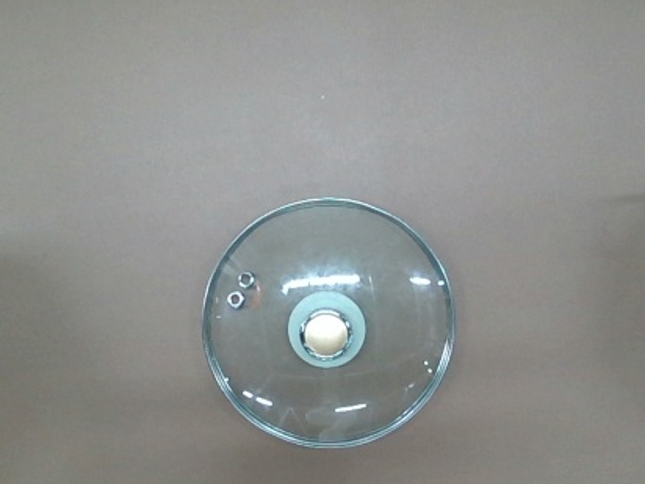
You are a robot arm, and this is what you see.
Input: Length of the straight line joining the point at <174, 14> and the point at <82, 132> (inches)? A rough figure will do. Answer in JSON.
Output: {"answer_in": 5}
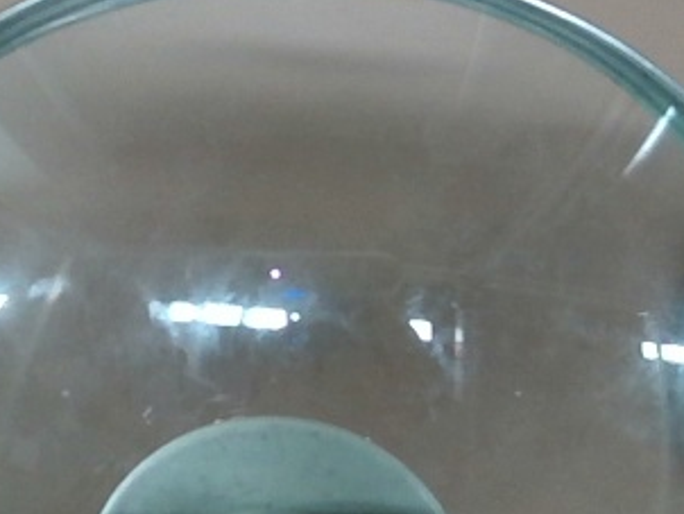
Input: Length of the straight line joining the point at <168, 12> and the point at <569, 175> (inches)? A rough figure will do. Answer in JSON.
Output: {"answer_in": 7}
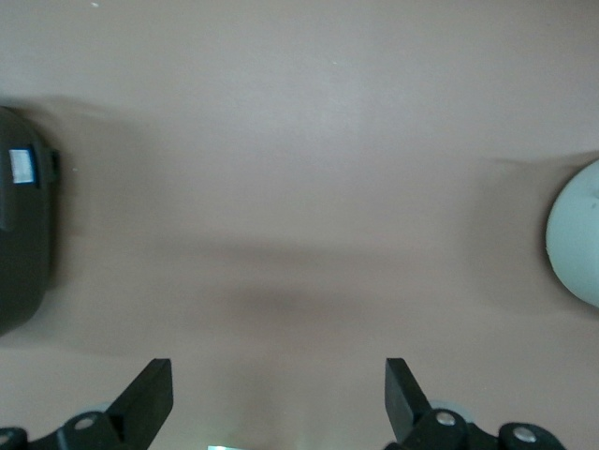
Input: Length of the straight line joining the point at <249, 141> and the point at <377, 333> (inches)? A rough figure will do. Answer in JSON.
Output: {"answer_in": 15}
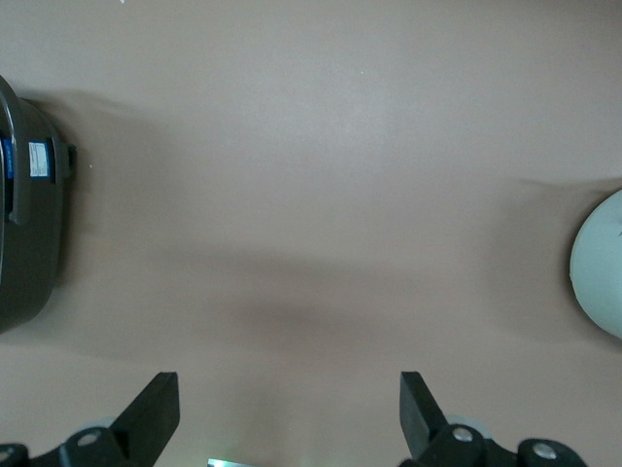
Input: Length of the straight line joining the point at <470, 81> and the point at <129, 202> (inches)? A rough figure will do. Answer in JSON.
Output: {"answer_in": 22}
